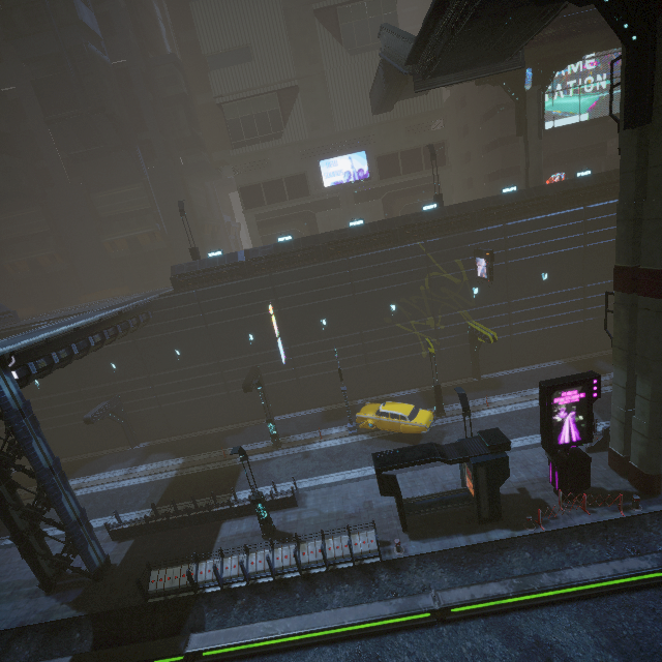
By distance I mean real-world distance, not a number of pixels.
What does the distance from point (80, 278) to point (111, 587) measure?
36.0m

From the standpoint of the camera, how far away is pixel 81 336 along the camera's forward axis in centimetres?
1830

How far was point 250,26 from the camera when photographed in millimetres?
33531

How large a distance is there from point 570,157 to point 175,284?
134 feet

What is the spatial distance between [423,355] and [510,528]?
14451 mm

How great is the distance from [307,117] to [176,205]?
1762cm

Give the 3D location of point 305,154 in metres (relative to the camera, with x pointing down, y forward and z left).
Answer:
(-21.03, 39.47, 3.02)

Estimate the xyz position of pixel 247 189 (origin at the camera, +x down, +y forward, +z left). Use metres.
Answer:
(-16.14, 37.84, 9.52)

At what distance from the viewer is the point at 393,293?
26.0 metres

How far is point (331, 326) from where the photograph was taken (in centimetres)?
2681

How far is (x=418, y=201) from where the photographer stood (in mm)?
38375

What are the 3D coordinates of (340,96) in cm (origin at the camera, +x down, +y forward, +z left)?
(-2506, 3541, -105)

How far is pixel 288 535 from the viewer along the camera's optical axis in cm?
1675

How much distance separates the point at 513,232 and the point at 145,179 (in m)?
37.4

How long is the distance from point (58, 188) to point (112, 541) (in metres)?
38.1

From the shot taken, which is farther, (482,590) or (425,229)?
(425,229)

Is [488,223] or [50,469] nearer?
[50,469]

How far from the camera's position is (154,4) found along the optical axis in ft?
142

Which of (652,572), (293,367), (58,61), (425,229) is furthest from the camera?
(58,61)

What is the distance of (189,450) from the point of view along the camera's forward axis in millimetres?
26344

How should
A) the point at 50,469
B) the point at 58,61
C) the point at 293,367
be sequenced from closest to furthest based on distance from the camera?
the point at 50,469 < the point at 293,367 < the point at 58,61

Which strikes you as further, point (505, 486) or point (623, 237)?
point (505, 486)

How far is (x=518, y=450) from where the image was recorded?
19000 mm
